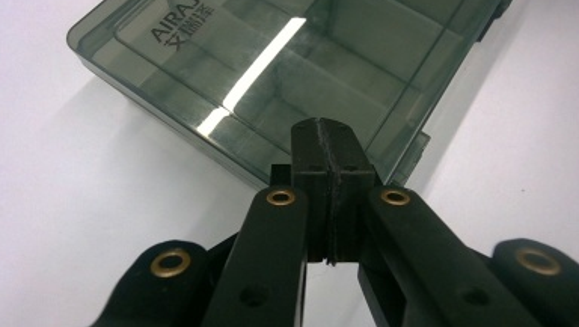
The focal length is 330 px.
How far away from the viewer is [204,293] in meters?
0.061

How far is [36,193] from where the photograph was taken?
153 mm

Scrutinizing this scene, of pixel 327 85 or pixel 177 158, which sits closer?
pixel 327 85

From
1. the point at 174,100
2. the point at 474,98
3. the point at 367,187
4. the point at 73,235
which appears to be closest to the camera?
the point at 367,187

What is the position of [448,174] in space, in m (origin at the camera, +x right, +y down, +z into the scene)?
(0.080, 0.005, 0.163)

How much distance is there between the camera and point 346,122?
0.121 metres

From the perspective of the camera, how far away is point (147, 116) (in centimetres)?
16.9

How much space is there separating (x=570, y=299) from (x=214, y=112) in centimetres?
11.3

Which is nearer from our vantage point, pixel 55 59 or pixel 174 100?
pixel 174 100

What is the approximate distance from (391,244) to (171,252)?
44 mm

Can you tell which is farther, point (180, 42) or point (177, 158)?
point (177, 158)

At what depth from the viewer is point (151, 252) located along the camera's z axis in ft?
0.211

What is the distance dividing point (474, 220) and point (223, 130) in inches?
4.89

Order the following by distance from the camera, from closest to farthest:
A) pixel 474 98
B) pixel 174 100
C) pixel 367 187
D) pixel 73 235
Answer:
pixel 367 187 → pixel 174 100 → pixel 73 235 → pixel 474 98

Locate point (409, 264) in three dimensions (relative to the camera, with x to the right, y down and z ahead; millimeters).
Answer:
(21, 18, 58)

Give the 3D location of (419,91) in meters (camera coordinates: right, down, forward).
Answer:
(0.052, -0.029, 0.129)

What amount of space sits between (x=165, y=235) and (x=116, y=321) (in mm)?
104

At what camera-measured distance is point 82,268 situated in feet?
0.469

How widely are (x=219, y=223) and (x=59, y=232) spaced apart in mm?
71

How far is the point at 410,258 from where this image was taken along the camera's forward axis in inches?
2.33

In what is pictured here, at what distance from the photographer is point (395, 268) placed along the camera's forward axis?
0.209 ft

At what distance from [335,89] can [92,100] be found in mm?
127

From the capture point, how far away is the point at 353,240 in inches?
3.51
